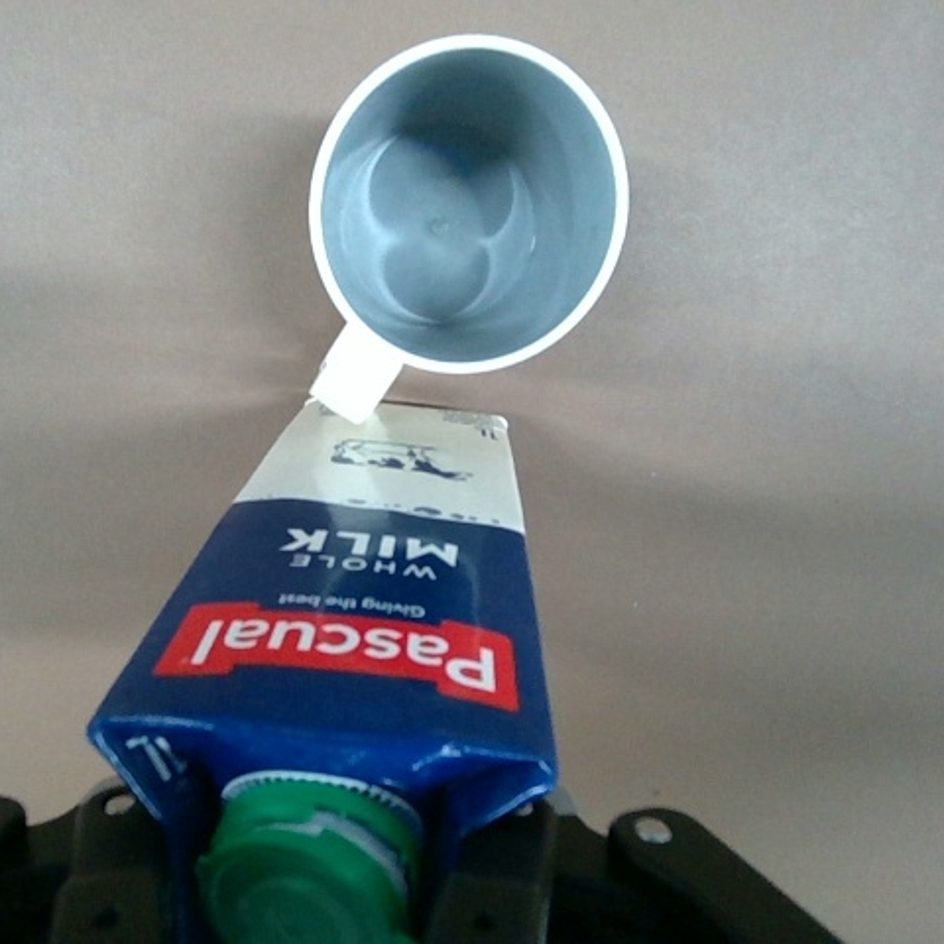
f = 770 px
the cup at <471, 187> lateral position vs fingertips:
4 centimetres to the right.
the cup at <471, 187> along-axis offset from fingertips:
13 centimetres.
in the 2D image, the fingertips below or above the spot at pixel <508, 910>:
Above.
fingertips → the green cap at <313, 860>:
7 centimetres.
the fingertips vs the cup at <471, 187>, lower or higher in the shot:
Lower.
